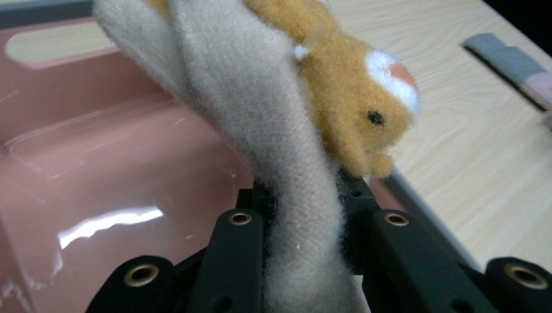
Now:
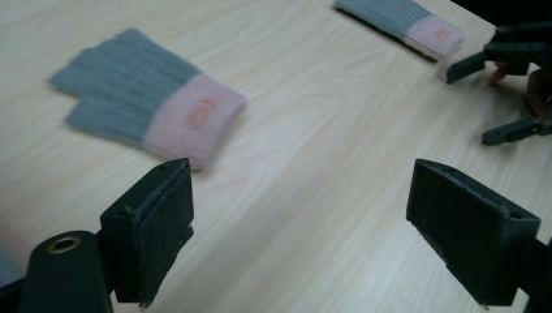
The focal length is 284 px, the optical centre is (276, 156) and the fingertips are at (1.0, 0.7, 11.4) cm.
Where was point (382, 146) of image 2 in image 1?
[498, 162]
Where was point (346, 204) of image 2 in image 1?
[471, 194]
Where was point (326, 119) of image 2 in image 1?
[456, 129]
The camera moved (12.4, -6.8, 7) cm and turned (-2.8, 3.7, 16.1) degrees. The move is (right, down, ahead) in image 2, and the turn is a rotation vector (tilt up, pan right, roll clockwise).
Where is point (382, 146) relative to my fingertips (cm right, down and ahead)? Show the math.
Same point in image 1: (498, 162)
Lens distortion: small
Corrected for the turn = (498, 162) rotated by (2.8, -3.7, -16.1) degrees = (463, 92)
Shift in x = 463 - 382 = 81 px
Pixels from centre = 463 - 276 = 187 px
Depth = (focal length × move right - pixels from centre × move ahead) / shift = (284 × 12.4 - 187 × 7) / 81 = (3521.6 - 1309) / 81 = 2212.6 / 81 = 27.3 cm
Right of the camera = (x - centre x) × depth / focal length = (382 - 276) × 27.3 / 284 = 10.2 cm
Down from the camera = (y - centre y) × depth / focal length = (146 - 156) × 27.3 / 284 = -1.0 cm
Offset = (right, down, depth) - fingertips = (10.2, -1.0, 27.3) - (1.0, 0.7, 11.4) = (9.2, -1.7, 15.9) cm
Would closing now pinch that exact spot? no
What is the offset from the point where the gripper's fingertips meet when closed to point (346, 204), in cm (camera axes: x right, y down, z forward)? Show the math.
Same point in image 1: (471, 194)
Lens distortion: small
Corrected for the turn = (471, 194) rotated by (2.8, -3.7, -16.1) degrees = (446, 128)
Shift in x = 446 - 346 = 100 px
Pixels from centre = 446 - 276 = 170 px
Depth = (focal length × move right - pixels from centre × move ahead) / shift = (284 × 12.4 - 170 × 7) / 100 = (3521.6 - 1190) / 100 = 2331.6 / 100 = 23.3 cm
Right of the camera = (x - centre x) × depth / focal length = (346 - 276) × 23.3 / 284 = 5.7 cm
Down from the camera = (y - centre y) × depth / focal length = (204 - 156) × 23.3 / 284 = 3.9 cm
Offset = (right, down, depth) - fingertips = (5.7, 3.9, 23.3) - (1.0, 0.7, 11.4) = (4.7, 3.2, 11.9) cm
Would closing now pinch that exact spot? no
